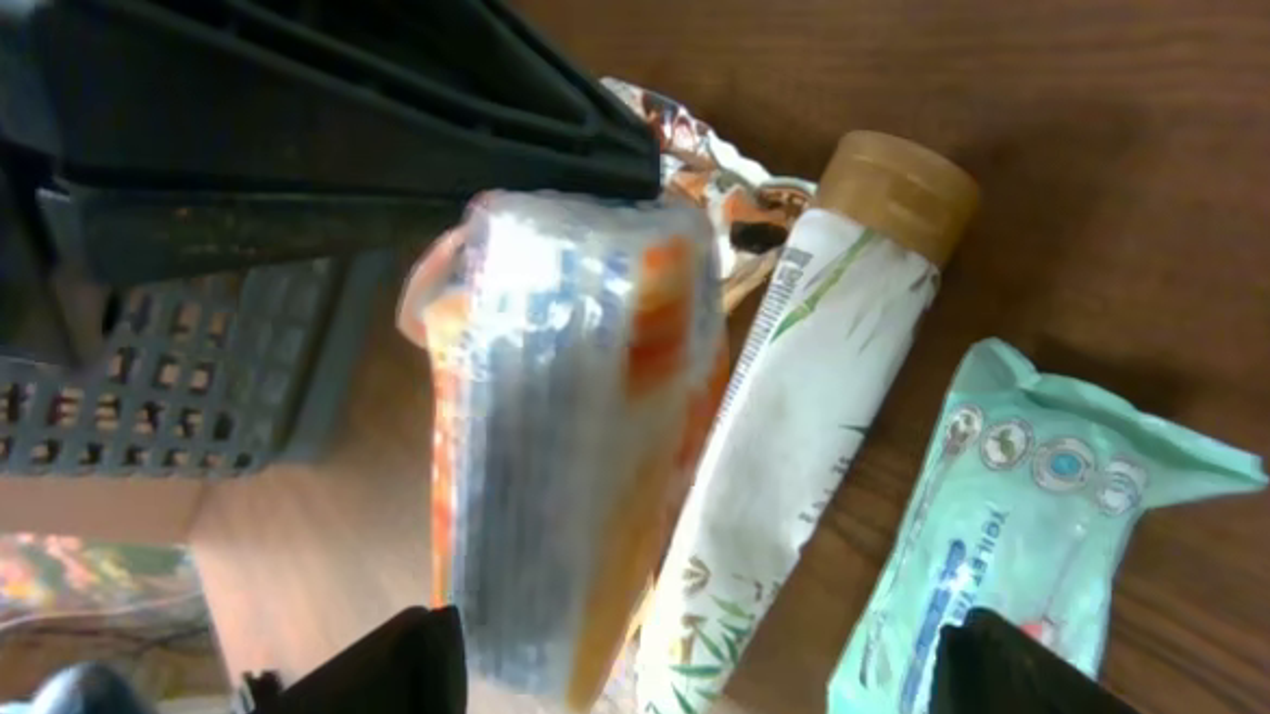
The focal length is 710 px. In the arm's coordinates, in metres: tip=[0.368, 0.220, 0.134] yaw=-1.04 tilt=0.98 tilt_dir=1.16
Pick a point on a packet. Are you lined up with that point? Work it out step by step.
Packet: at (569, 437)
Spot straight below the gripper: (1027, 632)
Error right in the picture ≈ 0.000 m
Error up in the picture ≈ 0.026 m
Picture right, in the arm's axes = (cos(yaw), sin(yaw)) = (cos(-1.04), sin(-1.04)) = (0.506, -0.862)
Picture up, in the arm's axes = (-sin(yaw), cos(yaw)) = (0.862, 0.506)
Move = error right × picture right + error up × picture up = 0.000 × (0.506, -0.862) + 0.026 × (0.862, 0.506) = (0.022, 0.013) m
New position = tip + move = (0.368, 0.220) + (0.022, 0.013) = (0.390, 0.233) m
Length of the move = √(0.022² + 0.013²) = 0.026 m
Lined up (within 0.02 m)? 0.026 ≥ 0.02, so no
